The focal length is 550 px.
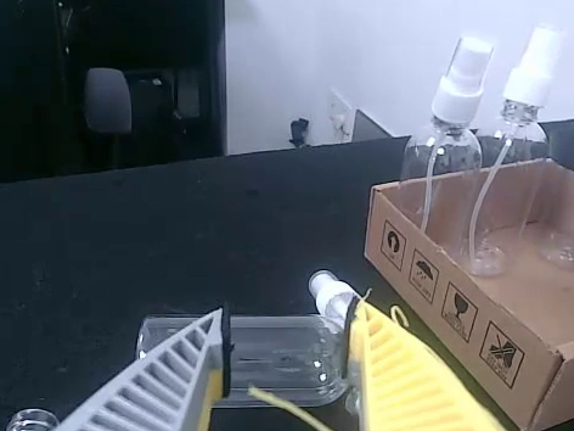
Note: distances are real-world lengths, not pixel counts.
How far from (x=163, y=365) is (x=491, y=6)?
3.238 feet

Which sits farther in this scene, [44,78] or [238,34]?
[238,34]

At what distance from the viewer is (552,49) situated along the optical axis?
297 millimetres

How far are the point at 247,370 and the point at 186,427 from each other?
17.2 cm

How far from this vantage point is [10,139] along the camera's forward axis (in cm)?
68.3

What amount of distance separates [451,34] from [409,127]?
0.808 feet

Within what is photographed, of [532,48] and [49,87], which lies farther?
[49,87]

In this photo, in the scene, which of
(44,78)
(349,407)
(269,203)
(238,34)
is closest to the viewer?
(349,407)

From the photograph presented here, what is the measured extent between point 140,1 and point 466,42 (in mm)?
1389

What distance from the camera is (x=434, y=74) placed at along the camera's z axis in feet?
3.69

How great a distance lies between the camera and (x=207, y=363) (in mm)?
110

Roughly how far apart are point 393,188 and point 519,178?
7.4 centimetres

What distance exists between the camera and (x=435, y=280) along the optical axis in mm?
293

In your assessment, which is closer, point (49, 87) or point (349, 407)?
point (349, 407)

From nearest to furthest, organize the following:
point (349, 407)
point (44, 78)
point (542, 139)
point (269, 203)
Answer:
1. point (349, 407)
2. point (542, 139)
3. point (269, 203)
4. point (44, 78)

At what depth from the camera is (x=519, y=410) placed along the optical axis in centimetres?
25.2

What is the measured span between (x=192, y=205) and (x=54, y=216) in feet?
0.31

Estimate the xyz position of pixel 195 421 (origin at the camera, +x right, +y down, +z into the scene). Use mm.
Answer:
(-17, 37, 99)

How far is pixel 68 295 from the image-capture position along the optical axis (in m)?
0.32

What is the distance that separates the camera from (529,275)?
1.154ft

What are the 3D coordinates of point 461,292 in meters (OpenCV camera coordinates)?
(0.088, 0.039, 0.276)

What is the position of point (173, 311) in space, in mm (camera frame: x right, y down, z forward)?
(-64, 54, 312)

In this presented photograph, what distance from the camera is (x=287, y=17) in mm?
1581
